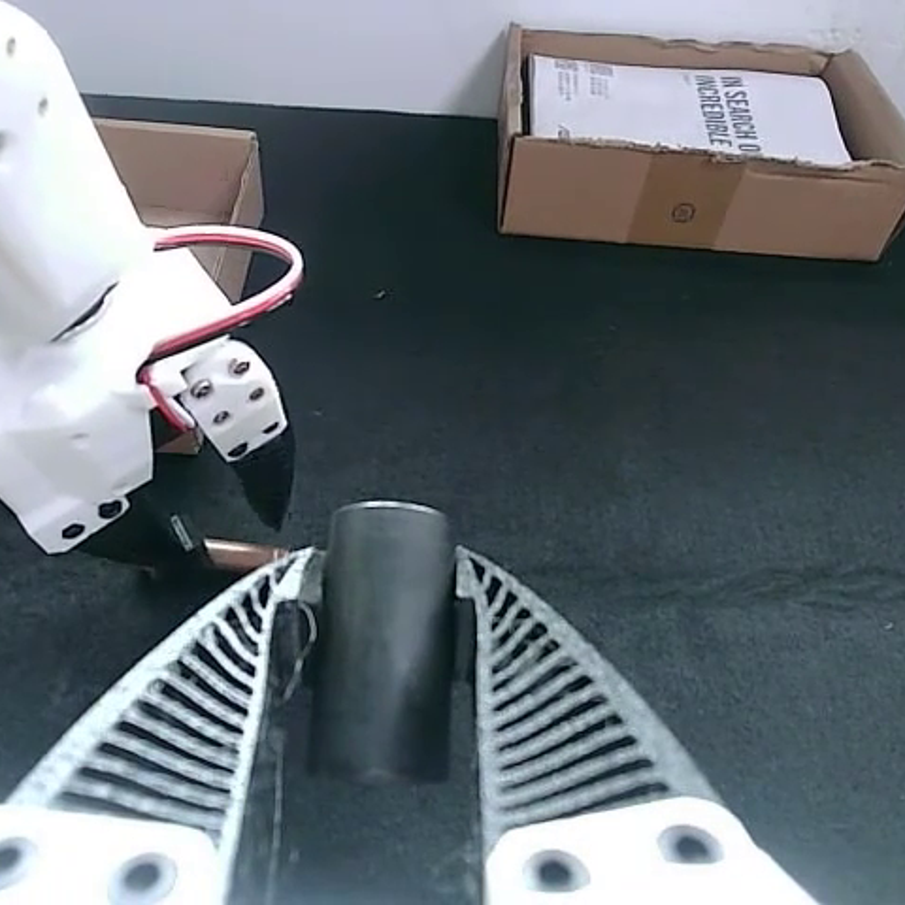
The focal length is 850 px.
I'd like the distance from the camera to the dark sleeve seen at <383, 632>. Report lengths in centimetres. 12.1 centimetres.
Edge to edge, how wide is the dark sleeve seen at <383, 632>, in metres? 0.020 metres.
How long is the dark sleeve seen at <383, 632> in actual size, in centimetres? 3.9 centimetres.
